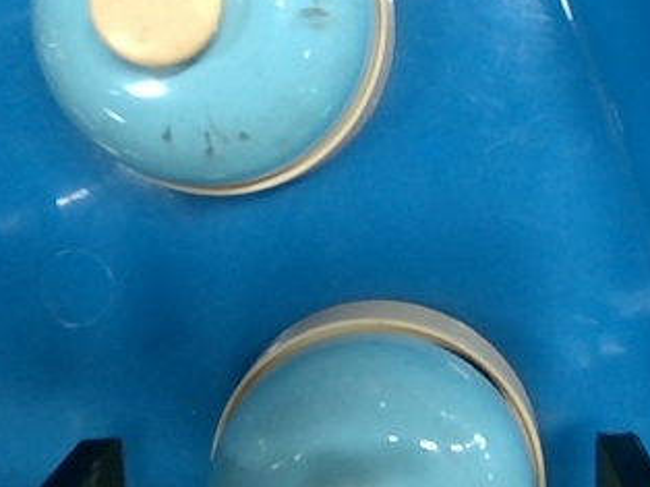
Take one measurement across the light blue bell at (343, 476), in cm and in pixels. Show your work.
True size: about 5.9 cm
Edges: (210, 476), (545, 476)
Apparent size = 545 - 210 = 335 px
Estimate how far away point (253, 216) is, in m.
0.17
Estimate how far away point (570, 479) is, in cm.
16.3
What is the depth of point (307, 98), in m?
0.13
